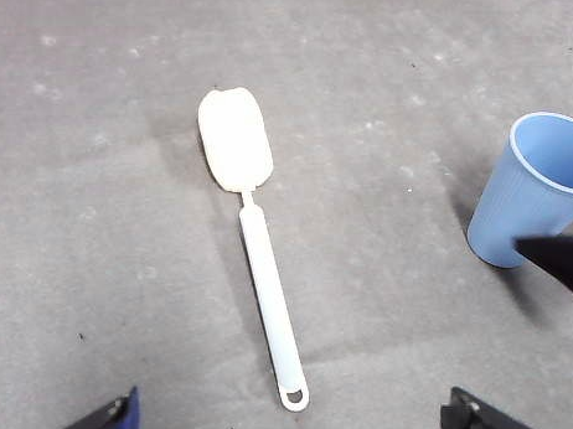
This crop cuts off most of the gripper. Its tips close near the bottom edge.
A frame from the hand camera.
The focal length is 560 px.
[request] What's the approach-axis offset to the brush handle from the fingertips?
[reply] 24.5 cm
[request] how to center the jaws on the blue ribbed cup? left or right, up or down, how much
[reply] 20.4 cm right and 1.1 cm up
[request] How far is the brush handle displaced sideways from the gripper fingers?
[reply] 1.0 cm left
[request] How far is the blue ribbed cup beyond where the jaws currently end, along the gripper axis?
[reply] 33.4 cm
